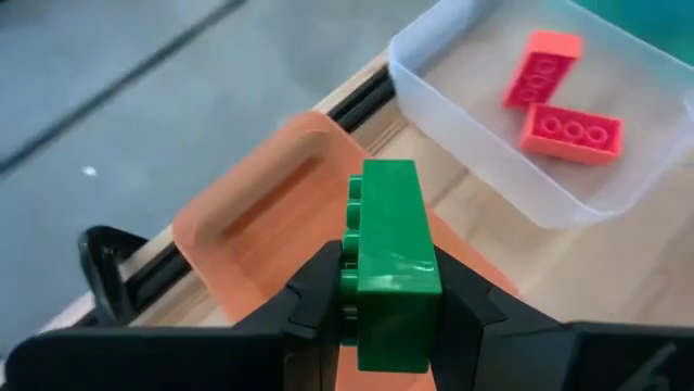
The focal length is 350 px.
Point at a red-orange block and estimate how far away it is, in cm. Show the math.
Location: (553, 53)
Endpoints: (528, 106), (561, 33)
Apparent size = sqrt((561 - 528)**2 + (106 - 33)**2) = 80 px
True size ~ 5.9 cm
Depth = focal length * true size / apparent size = 350 * 5.9 / 80 = 25.8 cm
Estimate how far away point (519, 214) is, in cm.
26.1
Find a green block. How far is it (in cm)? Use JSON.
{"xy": [394, 300], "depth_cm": 7.5}
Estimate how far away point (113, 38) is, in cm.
144.9
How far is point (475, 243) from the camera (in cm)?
25.7
